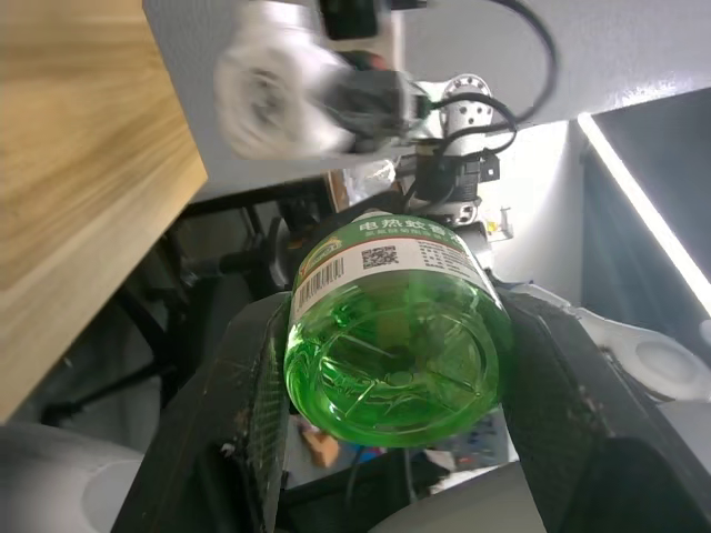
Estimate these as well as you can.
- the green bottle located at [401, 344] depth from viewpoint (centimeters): 8.2
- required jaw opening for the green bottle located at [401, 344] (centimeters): 4.0
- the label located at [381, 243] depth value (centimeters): 8.4
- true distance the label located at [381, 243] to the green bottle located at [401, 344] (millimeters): 19
